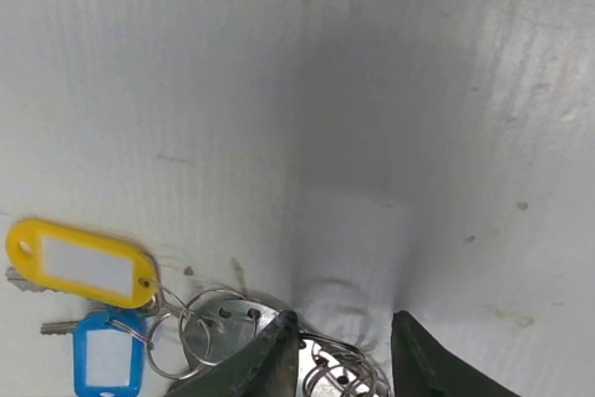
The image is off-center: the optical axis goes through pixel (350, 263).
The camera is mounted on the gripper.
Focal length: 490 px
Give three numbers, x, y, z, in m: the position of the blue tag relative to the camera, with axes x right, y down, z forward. -0.086, 0.033, 0.171
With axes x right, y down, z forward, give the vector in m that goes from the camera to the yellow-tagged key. -0.080, 0.001, 0.152
